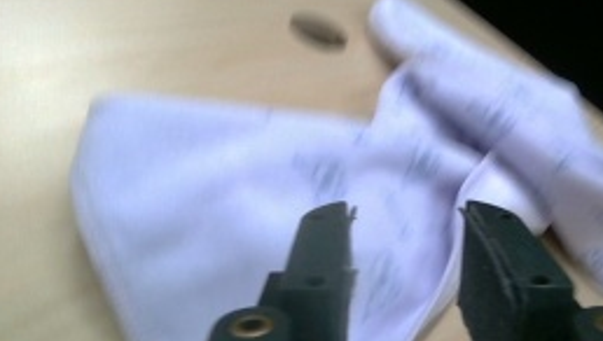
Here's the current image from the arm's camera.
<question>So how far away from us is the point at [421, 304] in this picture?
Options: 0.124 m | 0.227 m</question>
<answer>0.227 m</answer>
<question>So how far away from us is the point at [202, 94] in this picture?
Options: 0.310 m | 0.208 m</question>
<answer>0.310 m</answer>
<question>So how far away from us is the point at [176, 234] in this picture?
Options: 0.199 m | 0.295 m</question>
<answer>0.199 m</answer>
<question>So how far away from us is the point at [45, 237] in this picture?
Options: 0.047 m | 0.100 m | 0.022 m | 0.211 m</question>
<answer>0.211 m</answer>
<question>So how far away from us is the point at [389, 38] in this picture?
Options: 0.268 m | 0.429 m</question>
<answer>0.429 m</answer>
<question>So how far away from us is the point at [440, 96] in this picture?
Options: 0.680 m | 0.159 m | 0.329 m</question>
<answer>0.329 m</answer>
